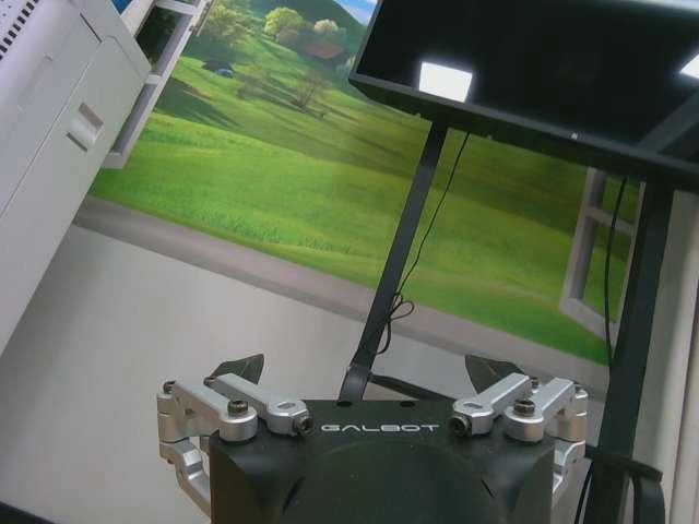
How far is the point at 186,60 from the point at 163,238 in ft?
1.730

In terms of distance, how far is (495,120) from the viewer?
878 millimetres

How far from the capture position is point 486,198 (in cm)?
109.7

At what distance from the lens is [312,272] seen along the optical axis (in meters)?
1.055

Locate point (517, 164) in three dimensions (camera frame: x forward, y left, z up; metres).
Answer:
(1.118, -0.455, 0.270)

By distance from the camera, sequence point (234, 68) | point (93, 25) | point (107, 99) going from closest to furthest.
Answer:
point (93, 25)
point (107, 99)
point (234, 68)

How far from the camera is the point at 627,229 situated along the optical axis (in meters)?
1.073

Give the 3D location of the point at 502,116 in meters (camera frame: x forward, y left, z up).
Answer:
(0.872, -0.326, 0.309)

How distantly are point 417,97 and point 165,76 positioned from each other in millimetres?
740

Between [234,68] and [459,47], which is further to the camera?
[234,68]

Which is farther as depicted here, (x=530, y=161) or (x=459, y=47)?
(x=530, y=161)

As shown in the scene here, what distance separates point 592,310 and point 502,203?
338 millimetres

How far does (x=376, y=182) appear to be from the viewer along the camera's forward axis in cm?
110.9

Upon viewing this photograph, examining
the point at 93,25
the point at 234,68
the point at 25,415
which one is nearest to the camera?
the point at 93,25

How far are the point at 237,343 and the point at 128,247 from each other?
375mm

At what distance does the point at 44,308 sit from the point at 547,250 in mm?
1250

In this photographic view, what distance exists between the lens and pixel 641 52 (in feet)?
2.953

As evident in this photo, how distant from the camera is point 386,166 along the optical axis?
3.673 ft

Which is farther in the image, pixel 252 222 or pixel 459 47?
pixel 252 222

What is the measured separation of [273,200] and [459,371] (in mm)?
621

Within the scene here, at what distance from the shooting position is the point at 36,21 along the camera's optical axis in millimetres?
670

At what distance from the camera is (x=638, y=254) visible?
36.79 inches

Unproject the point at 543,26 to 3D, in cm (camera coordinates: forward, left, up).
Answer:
(92.2, -43.5, 52.5)
